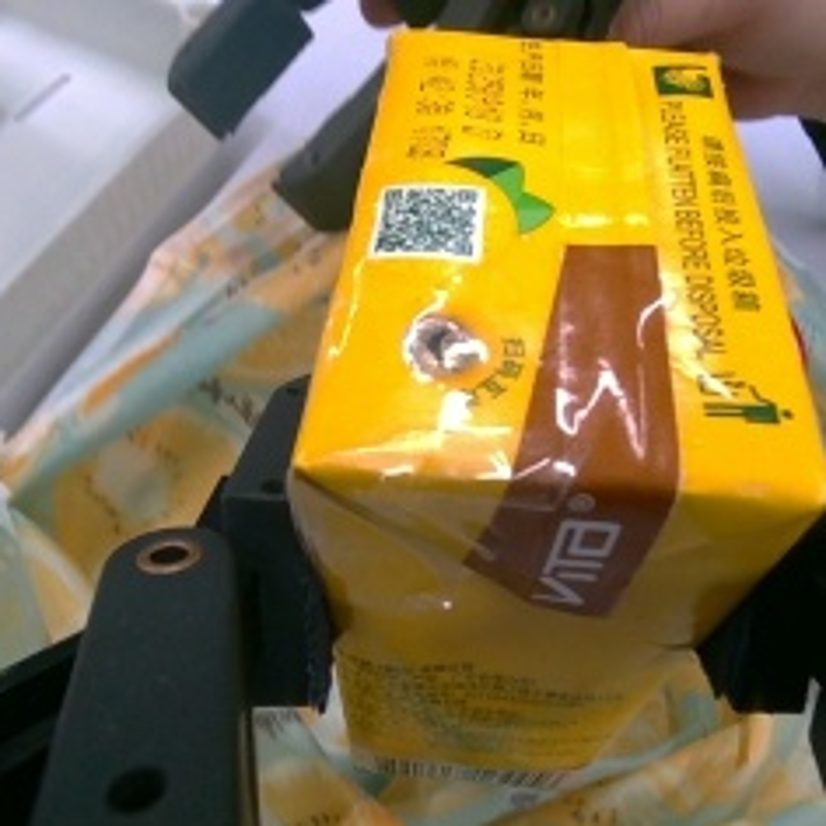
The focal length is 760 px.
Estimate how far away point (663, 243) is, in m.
0.075
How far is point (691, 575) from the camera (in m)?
0.068
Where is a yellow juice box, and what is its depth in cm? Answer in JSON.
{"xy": [561, 481], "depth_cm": 6.0}
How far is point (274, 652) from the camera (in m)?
0.080
